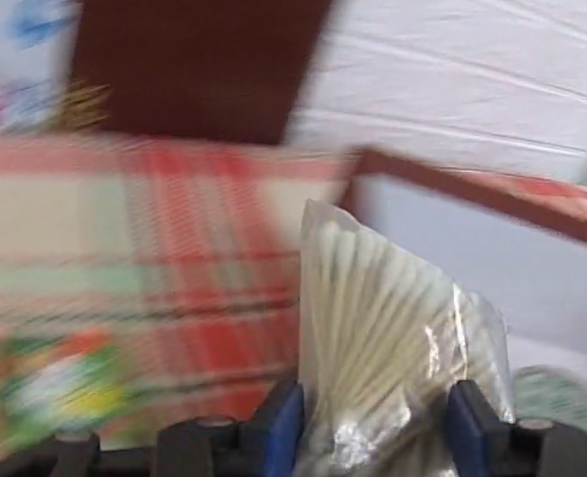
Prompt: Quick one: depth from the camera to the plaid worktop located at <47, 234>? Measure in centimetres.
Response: Its depth is about 35.7 cm.

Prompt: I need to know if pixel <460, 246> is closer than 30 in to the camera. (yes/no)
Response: Yes

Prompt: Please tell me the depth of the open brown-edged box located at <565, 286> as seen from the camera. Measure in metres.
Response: Depth: 0.405 m.

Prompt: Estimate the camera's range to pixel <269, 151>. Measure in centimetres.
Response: Maybe 50.9 cm.

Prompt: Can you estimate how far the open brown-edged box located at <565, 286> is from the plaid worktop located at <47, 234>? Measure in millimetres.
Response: Roughly 331 mm in a straight line.

